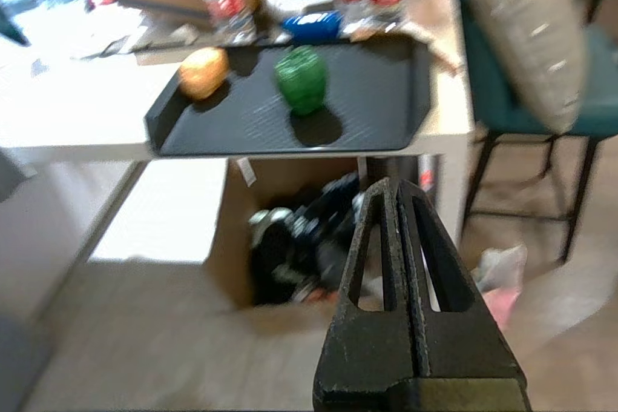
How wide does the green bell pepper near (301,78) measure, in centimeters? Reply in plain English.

The green bell pepper near (301,78) measures 7.1 centimeters across.

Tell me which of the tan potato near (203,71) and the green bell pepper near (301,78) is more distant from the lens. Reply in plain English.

For the tan potato near (203,71) versus the green bell pepper near (301,78), the deeper object is the tan potato.

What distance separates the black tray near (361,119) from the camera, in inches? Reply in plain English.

Relative to the camera, the black tray near (361,119) sits at a depth of 21.9 inches.

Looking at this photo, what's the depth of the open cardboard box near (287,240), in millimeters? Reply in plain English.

The open cardboard box near (287,240) lies at roughly 1238 millimeters from the camera.

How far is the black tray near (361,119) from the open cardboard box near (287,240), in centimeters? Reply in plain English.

Straight-line distance, the black tray near (361,119) to the open cardboard box near (287,240): 75.8 centimeters.

